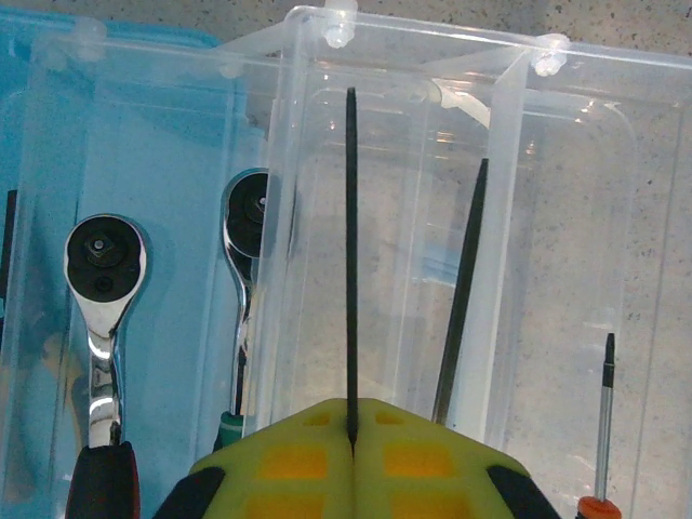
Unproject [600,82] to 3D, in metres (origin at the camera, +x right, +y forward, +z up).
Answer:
(0.144, 0.239, 0.103)

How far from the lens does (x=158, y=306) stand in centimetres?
15.6

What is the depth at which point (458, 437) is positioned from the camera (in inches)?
2.82

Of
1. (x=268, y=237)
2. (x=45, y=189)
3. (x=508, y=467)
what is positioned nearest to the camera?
(x=508, y=467)

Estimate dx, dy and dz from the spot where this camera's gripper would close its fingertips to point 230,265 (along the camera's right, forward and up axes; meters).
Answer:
(-0.042, 0.055, 0.034)

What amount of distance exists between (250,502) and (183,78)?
149mm

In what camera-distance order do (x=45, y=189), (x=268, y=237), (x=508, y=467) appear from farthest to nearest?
(x=45, y=189) > (x=268, y=237) > (x=508, y=467)

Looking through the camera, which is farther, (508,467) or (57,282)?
(57,282)

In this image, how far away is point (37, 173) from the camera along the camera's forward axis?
0.741 feet

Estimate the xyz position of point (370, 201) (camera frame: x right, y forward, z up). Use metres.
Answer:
(0.013, 0.235, 0.034)

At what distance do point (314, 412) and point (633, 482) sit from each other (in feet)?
0.840

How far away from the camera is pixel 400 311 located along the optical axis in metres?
0.237

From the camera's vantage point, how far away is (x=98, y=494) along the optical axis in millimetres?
146

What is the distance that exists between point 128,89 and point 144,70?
0.013m

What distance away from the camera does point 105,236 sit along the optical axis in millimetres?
141

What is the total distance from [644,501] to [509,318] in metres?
0.135

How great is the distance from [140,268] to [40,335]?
0.129 meters

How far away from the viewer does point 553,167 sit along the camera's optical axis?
0.783 feet

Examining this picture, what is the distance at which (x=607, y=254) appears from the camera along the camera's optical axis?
241 millimetres

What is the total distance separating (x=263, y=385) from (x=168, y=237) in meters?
0.066

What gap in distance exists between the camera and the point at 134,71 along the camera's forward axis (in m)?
0.153

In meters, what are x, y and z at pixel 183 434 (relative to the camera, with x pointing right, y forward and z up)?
(-0.062, 0.159, -0.065)

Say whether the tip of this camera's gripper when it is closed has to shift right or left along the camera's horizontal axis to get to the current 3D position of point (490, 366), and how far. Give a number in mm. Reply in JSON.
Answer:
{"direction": "right", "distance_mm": 39}

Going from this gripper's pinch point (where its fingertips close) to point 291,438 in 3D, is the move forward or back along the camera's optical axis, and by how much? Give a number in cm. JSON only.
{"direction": "back", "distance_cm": 2.1}

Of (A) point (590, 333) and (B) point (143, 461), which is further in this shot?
(A) point (590, 333)

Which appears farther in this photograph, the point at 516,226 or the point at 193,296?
the point at 516,226

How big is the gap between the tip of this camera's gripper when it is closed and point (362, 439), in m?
0.022
